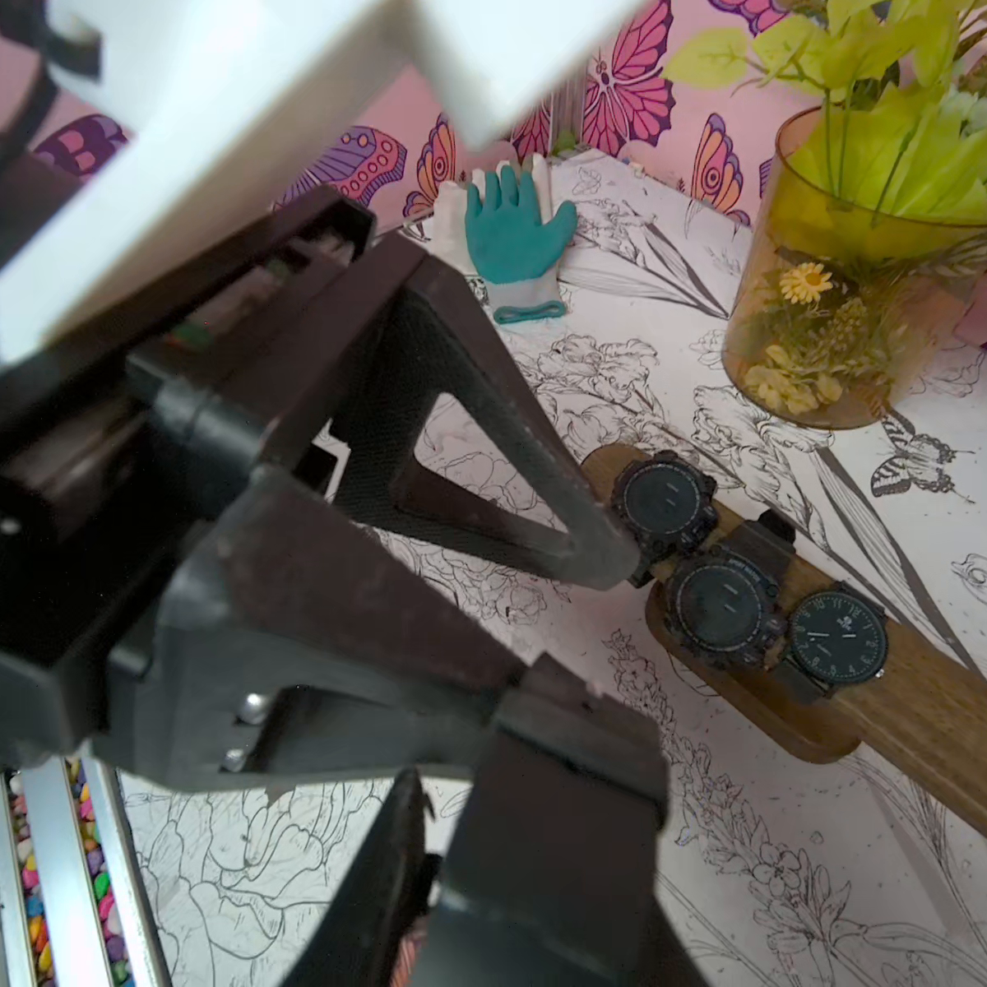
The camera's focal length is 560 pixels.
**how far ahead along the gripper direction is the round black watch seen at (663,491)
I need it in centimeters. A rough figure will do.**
20 centimeters ahead.

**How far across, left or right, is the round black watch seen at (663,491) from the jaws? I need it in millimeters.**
Approximately 87 millimeters to the right.

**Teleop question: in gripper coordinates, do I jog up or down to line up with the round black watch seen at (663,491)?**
It's down.

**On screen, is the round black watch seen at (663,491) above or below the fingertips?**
In the picture, the round black watch seen at (663,491) is above the fingertips.

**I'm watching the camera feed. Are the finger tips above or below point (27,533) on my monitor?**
In the photo, the finger tips are below point (27,533).

